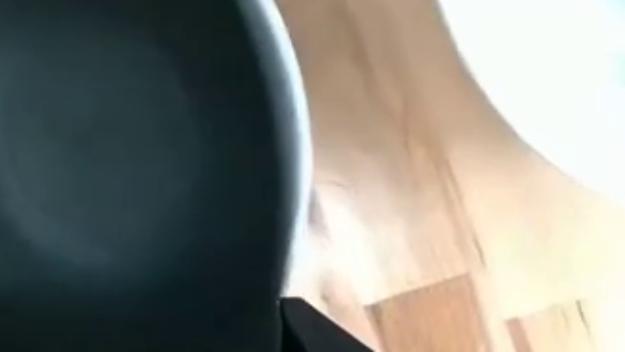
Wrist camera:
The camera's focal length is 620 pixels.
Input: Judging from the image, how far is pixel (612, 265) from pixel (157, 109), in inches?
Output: About 6.1 inches.
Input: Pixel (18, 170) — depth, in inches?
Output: About 7.8 inches.
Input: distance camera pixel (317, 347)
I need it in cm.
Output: About 8.3 centimeters.
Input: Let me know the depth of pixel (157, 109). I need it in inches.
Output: About 7.6 inches.
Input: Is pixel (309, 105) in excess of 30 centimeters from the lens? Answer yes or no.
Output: No.
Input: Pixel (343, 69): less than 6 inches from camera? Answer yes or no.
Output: No.
